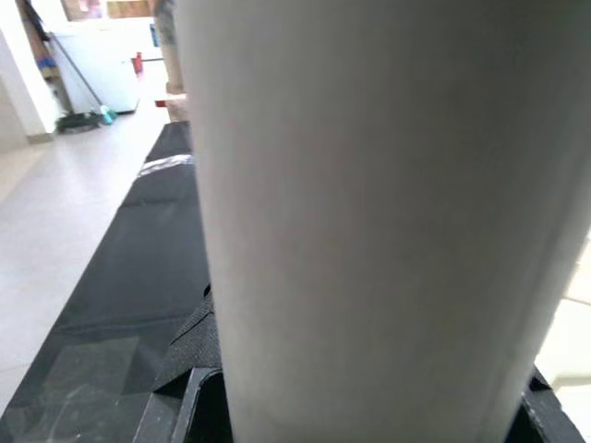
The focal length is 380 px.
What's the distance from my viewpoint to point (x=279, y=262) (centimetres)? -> ~4.9 cm.
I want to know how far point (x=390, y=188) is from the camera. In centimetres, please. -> ~4.2 cm.
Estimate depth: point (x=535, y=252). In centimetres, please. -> ~4.7 cm.
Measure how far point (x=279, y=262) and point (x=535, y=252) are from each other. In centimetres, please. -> ~3.2 cm.
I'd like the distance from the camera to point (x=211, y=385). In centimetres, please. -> ~6.2 cm.
